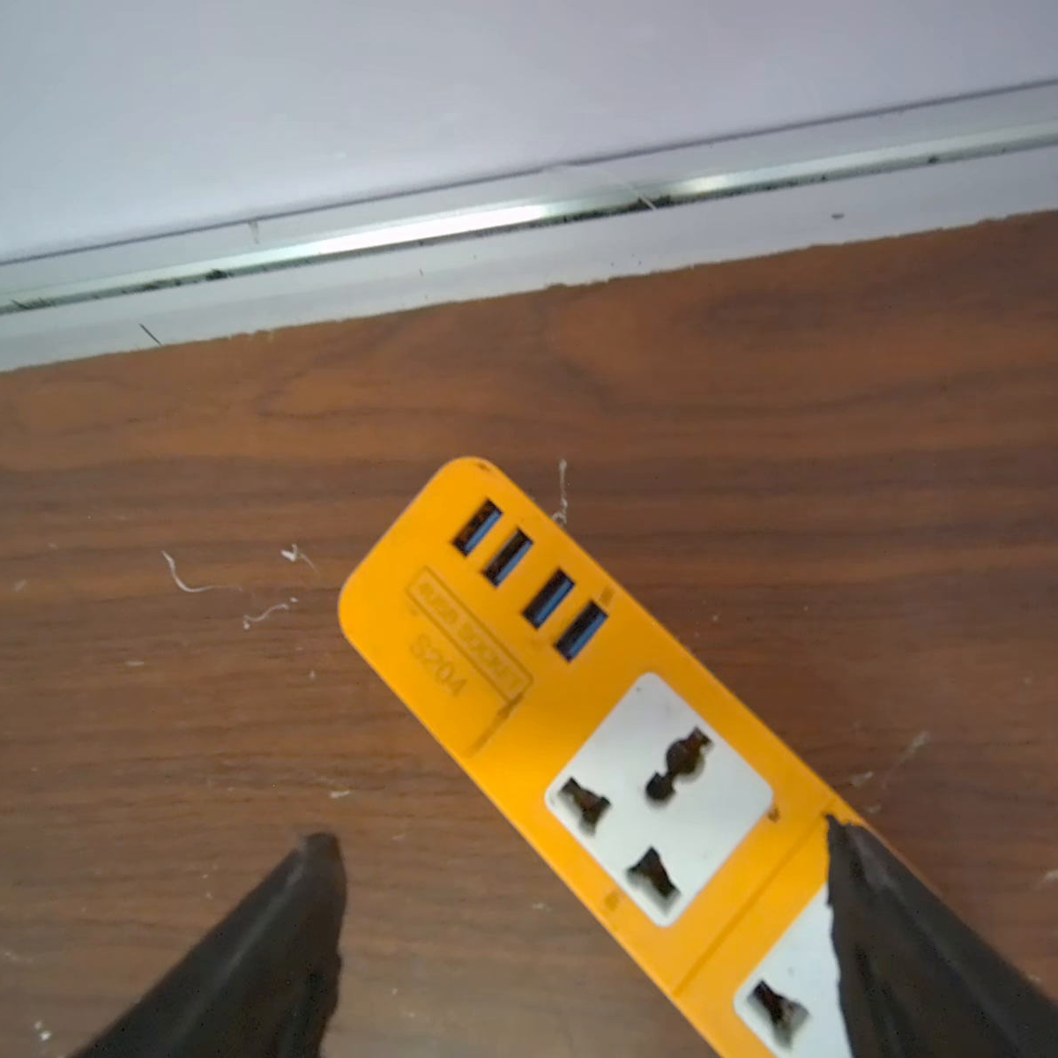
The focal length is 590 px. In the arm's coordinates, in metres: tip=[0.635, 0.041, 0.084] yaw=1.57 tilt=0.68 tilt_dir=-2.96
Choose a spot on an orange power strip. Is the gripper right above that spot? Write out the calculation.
Orange power strip: at (570, 694)
Where the gripper would land: (586, 838)
Error right in the picture: about -0.003 m
Error up in the picture: about 0.025 m
Picture right, in the arm's axes = (cos(yaw), sin(yaw)) = (cos(1.57), sin(1.57)) = (0.001, 1.000)
Picture up, in the arm's axes = (-sin(yaw), cos(yaw)) = (-1.000, 0.001)
Move = error right * picture right + error up * picture up = -0.003 * (0.001, 1.000) + 0.025 * (-1.000, 0.001) = (-0.025, -0.003) m
Goal = tip + move = (0.635, 0.041) + (-0.025, -0.003) = (0.610, 0.038) m
Distance to move = sqrt((-0.025)^2 + (-0.003)^2) = 0.025 m
Lined up (within 0.02 m)? 0.025 >= 0.02, so no
